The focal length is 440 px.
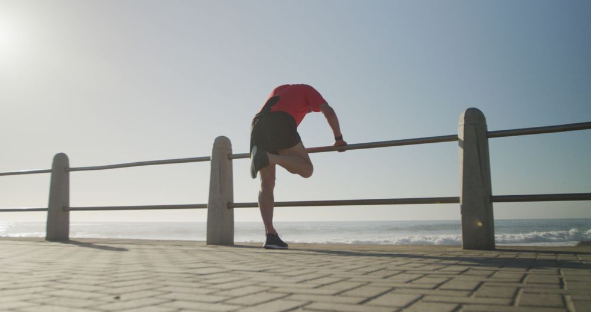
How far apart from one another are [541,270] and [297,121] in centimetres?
251

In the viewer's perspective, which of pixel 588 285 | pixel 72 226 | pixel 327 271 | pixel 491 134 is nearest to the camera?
pixel 588 285

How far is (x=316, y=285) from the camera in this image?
185cm

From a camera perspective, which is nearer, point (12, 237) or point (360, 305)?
point (360, 305)

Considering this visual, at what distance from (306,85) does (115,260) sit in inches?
90.3

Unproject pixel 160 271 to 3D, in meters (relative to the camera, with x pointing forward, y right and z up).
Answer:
(2.40, -0.74, -0.63)

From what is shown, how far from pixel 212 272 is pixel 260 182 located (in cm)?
183

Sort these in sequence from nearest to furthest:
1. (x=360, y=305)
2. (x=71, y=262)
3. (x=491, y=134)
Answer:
(x=360, y=305) < (x=71, y=262) < (x=491, y=134)

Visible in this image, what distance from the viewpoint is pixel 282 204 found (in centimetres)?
434

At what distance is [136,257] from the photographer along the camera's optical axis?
3286 millimetres

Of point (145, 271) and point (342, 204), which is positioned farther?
point (342, 204)

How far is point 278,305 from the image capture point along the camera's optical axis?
1.47 m

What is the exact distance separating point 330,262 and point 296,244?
1973 mm

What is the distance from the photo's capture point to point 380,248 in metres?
4.10

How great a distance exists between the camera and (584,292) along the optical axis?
1632 millimetres

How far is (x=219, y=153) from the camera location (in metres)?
5.16

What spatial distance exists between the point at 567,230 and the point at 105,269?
30.0m

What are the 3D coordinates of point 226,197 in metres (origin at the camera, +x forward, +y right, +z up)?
(5.07, -0.79, -0.48)

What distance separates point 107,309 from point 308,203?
9.59 ft

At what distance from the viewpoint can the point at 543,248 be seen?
12.6ft

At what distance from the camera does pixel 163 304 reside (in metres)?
1.50

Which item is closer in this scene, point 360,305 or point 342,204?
point 360,305

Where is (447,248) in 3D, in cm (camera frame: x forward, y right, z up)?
(406, 140, -84)
